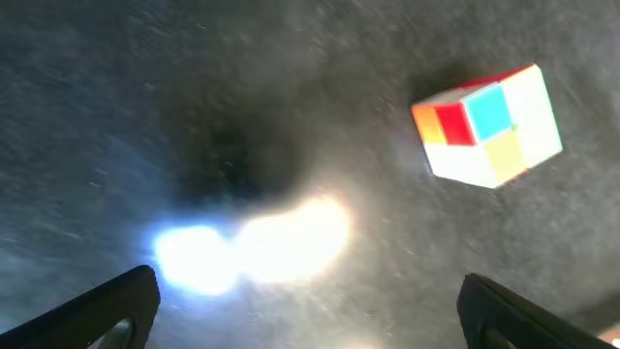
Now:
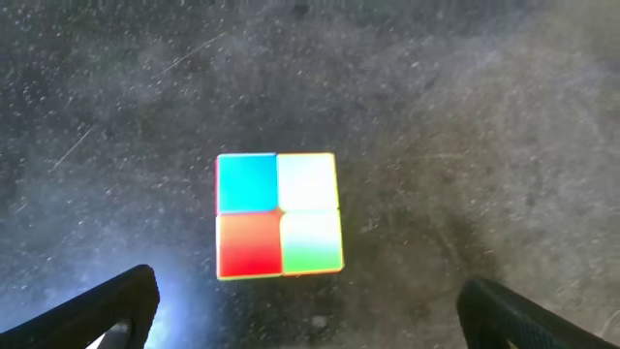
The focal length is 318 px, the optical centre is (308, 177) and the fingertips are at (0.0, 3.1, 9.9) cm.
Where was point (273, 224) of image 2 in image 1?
[512, 136]
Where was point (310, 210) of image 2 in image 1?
[533, 115]
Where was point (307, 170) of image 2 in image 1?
[523, 84]
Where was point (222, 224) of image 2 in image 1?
[485, 152]
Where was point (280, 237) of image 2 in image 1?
[519, 143]
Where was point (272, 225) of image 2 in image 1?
[512, 137]
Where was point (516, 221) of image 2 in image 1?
out of view
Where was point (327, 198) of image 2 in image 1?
[542, 100]
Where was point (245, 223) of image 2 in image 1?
[496, 144]
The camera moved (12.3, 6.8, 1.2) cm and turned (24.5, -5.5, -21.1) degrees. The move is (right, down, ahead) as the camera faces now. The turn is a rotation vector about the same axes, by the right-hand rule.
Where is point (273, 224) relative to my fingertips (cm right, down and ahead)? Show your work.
Same point in image 1: (512, 136)
Lens distortion: small
With the camera's turn undone = (512, 136) rotated by (-24.5, 5.5, 21.1) degrees = (554, 373)
Disparity in x = 554 - 273 = 281 px
Pixels from centre = 554 - 308 = 246 px
Depth = (focal length * move right - pixels from centre * move ahead) / disparity = (318 * 12.3 - 246 * 1.2) / 281 = (3911.4 - 295.2) / 281 = 3616.2 / 281 = 12.9 cm
Right of the camera = (x - centre x) * depth / focal length = (273 - 308) * 12.9 / 318 = -1.4 cm
Down from the camera = (y - centre y) * depth / focal length = (224 - 177) * 12.9 / 318 = 1.9 cm
Offset = (right, down, depth) - fingertips = (-1.4, 1.9, 12.9) - (0.0, 3.1, 9.9) = (-1.4, -1.2, 3.0) cm
Is that point where the fingertips would close? no
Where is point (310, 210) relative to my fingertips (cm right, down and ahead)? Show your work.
Same point in image 1: (533, 115)
Lens distortion: small
With the camera's turn undone = (533, 115) rotated by (-24.5, 5.5, 21.1) degrees = (582, 357)
Disparity in x = 582 - 310 = 272 px
Pixels from centre = 582 - 308 = 274 px
Depth = (focal length * move right - pixels from centre * move ahead) / disparity = (318 * 12.3 - 274 * 1.2) / 272 = (3911.4 - 328.8) / 272 = 3582.6 / 272 = 13.2 cm
Right of the camera = (x - centre x) * depth / focal length = (310 - 308) * 13.2 / 318 = 0.1 cm
Down from the camera = (y - centre y) * depth / focal length = (210 - 177) * 13.2 / 318 = 1.4 cm
Offset = (right, down, depth) - fingertips = (0.1, 1.4, 13.2) - (0.0, 3.1, 9.9) = (0.1, -1.7, 3.3) cm
Is that point where the fingertips would close? no
